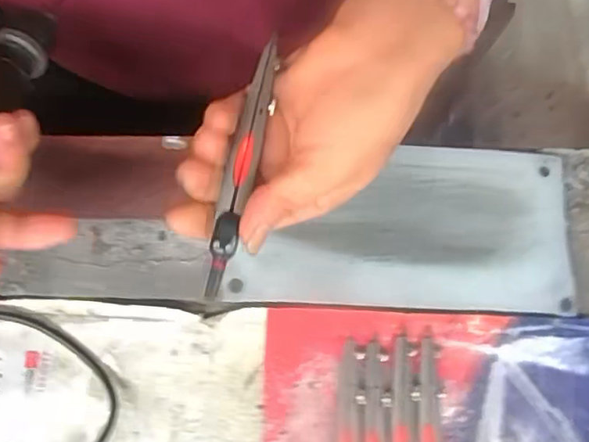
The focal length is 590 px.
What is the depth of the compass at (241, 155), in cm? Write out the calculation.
Opposite edges: (270, 42), (211, 304)
Real span ~ 13.1 cm
Span in pixels = sqrt((270 - 211)**2 + (304 - 42)**2) = 269 px
Depth = focal length * real span / span in pixels = 590 * 13.1 / 269 = 28.7 cm
